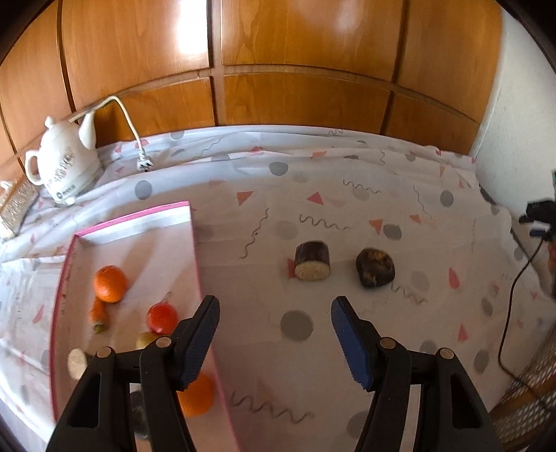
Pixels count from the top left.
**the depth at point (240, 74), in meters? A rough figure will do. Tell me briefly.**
From where the picture was taken, point (240, 74) is about 0.35 m away.

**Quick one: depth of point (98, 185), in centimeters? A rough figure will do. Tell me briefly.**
Point (98, 185) appears at a camera distance of 33 cm.

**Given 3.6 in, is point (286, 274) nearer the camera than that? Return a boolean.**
False

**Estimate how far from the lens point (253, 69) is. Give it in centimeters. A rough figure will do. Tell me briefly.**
Relative to the camera, point (253, 69) sits at a depth of 35 cm.

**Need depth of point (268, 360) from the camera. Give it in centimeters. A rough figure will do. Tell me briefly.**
Seen from the camera, point (268, 360) lies at a depth of 16 cm.

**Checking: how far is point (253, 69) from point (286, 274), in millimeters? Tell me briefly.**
Point (253, 69) and point (286, 274) are 391 mm apart.

